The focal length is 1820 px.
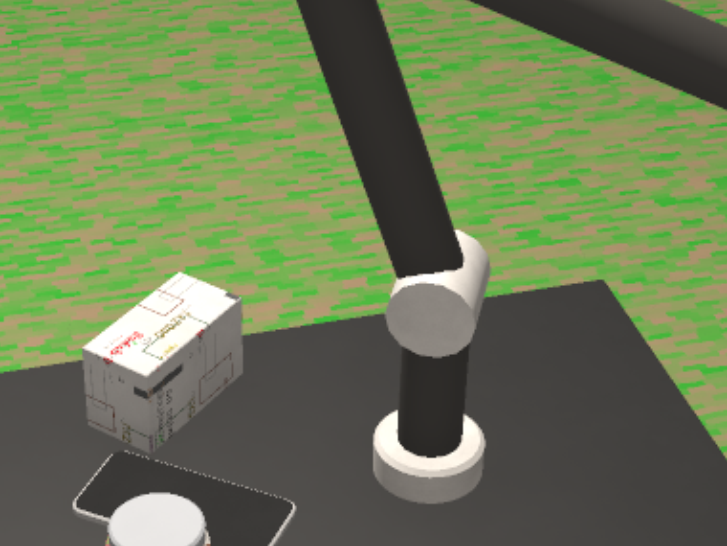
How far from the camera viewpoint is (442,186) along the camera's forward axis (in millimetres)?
2955

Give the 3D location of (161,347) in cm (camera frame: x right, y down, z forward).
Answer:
(-16.0, 5.9, 144.7)

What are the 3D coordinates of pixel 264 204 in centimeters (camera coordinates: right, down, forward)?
(-15.6, -10.9, 289.8)

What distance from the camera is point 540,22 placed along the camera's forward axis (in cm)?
120.3

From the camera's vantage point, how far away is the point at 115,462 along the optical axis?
1.442 metres

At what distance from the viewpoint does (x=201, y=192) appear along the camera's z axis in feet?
9.580

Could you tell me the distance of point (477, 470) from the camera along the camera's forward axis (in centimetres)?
142.8

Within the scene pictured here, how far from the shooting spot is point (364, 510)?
141.7cm

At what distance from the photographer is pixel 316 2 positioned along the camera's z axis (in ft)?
3.981

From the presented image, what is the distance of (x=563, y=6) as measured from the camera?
119.4 centimetres

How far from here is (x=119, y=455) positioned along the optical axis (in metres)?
1.450
